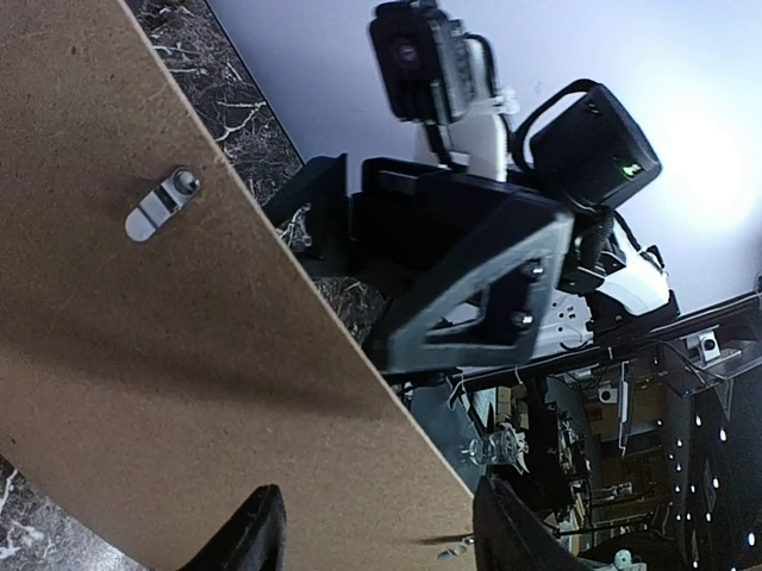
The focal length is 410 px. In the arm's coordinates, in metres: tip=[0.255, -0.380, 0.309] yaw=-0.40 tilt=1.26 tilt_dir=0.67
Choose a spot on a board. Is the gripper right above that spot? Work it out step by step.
Board: pixel (181, 374)
Spot straight below the gripper: (63, 473)
Offset right in the image ~ -0.037 m (measured parallel to the ground, though from here the point appears right of the landing spot)
Offset up in the image ~ 0.031 m
Image right, in the arm's axes = (cos(yaw), sin(yaw)) = (cos(-0.40), sin(-0.40)) = (0.921, -0.389)
Image up, in the arm's axes = (-sin(yaw), cos(yaw)) = (0.389, 0.921)
Move = offset right * image right + offset up * image up = -0.037 * (0.921, -0.389) + 0.031 * (0.389, 0.921) = (-0.022, 0.043) m
Goal = tip + move = (0.255, -0.380) + (-0.022, 0.043) = (0.233, -0.337) m
Length of the move = sqrt((-0.022)**2 + 0.043**2) = 0.048 m
Lined up (within 0.02 m)? 0.048 >= 0.02, so no
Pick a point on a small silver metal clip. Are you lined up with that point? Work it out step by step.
Small silver metal clip: pixel (168, 199)
Spot straight below the gripper: (63, 473)
Offset right in the image ~ -0.068 m (measured parallel to the ground, though from here the point appears right of the landing spot)
Offset up in the image ~ 0.055 m
Image right, in the arm's axes = (cos(yaw), sin(yaw)) = (cos(-0.40), sin(-0.40)) = (0.921, -0.389)
Image up, in the arm's axes = (-sin(yaw), cos(yaw)) = (0.389, 0.921)
Move = offset right * image right + offset up * image up = -0.068 * (0.921, -0.389) + 0.055 * (0.389, 0.921) = (-0.041, 0.077) m
Goal = tip + move = (0.255, -0.380) + (-0.041, 0.077) = (0.214, -0.303) m
Length of the move = sqrt((-0.041)**2 + 0.077**2) = 0.087 m
Lined up (within 0.02 m)? 0.087 >= 0.02, so no
